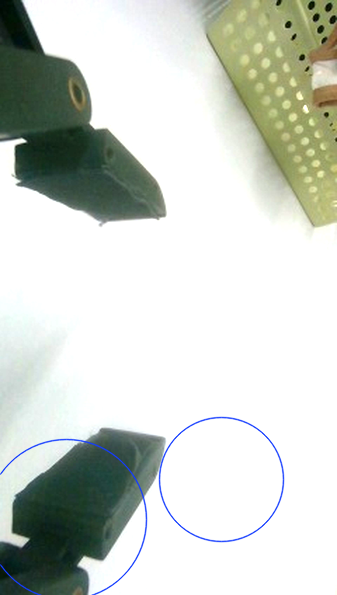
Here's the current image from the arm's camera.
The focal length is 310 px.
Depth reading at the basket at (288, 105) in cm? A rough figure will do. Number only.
32
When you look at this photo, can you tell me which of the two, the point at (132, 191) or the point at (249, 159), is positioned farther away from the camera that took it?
point at (249, 159)
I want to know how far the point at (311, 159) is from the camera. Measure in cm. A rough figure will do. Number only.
35
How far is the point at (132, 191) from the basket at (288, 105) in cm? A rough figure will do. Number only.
33
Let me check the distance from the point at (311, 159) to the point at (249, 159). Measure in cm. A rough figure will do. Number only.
8
